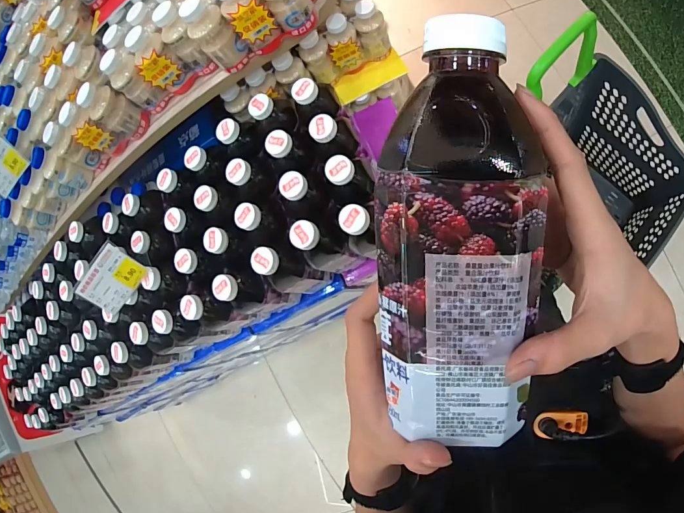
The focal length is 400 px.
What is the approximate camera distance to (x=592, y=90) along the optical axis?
34.12 inches

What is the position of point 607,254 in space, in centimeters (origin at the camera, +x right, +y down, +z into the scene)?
(12.9, 0.1, 16.5)

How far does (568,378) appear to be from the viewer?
0.32 metres

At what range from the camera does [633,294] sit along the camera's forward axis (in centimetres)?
17.1

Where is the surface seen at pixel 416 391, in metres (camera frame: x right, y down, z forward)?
(0.034, 0.067, 0.188)

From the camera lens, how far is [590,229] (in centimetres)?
16.5

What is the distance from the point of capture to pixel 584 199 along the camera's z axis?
0.531ft

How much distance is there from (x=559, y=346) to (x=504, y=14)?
186.1 centimetres

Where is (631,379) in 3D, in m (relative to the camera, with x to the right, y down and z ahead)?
(0.207, 0.100, 0.230)

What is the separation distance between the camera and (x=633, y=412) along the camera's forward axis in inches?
9.73

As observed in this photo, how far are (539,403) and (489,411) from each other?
163 millimetres

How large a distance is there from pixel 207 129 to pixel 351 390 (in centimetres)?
86.8

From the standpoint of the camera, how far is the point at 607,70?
2.498 feet

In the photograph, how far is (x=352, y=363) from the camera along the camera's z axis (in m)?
0.24

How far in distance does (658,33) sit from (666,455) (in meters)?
2.02

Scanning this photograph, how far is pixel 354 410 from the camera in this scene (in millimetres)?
264
